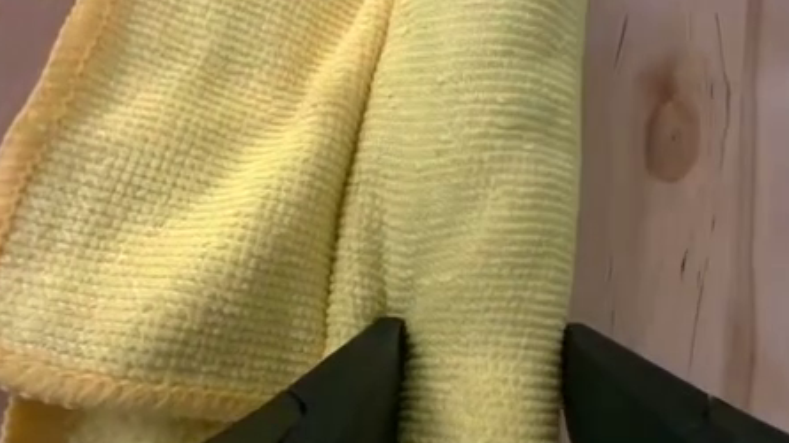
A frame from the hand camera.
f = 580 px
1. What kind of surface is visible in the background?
Light wood with a knot
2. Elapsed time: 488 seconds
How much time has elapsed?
The elapsed time is 488 seconds.
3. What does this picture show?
A close-up of a yellow textured cloth between two dark gripper fingers, with a wooden surface beneath it.
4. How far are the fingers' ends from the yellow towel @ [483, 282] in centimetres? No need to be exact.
2 cm
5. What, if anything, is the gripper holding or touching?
The gripper has a yellow cloth between its fingers.
